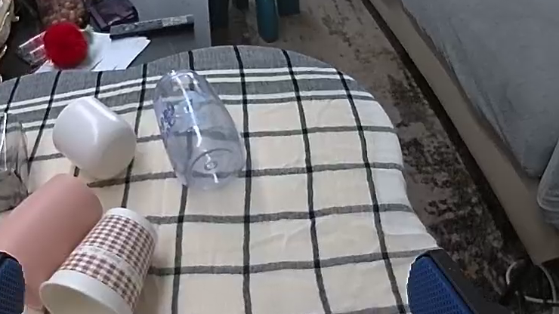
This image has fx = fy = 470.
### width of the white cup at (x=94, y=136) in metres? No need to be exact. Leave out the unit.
0.09

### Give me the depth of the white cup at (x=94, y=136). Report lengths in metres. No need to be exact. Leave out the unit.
0.44

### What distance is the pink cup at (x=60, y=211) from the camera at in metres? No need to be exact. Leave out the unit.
0.37

